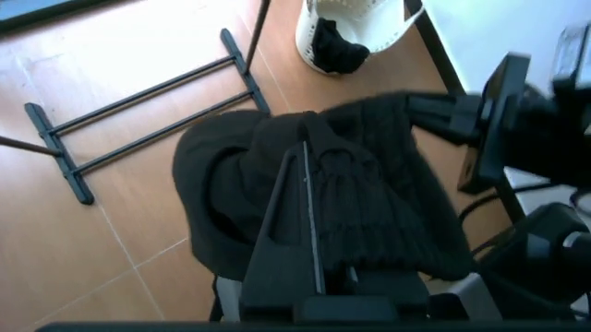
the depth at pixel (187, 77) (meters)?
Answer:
1.143 meters
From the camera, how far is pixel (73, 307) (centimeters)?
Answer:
98.9 centimeters
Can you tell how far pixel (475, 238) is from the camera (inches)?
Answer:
55.7 inches
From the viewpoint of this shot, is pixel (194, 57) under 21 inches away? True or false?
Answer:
false
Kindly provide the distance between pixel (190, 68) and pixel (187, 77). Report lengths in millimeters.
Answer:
40 millimeters
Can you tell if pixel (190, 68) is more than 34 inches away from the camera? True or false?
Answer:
true
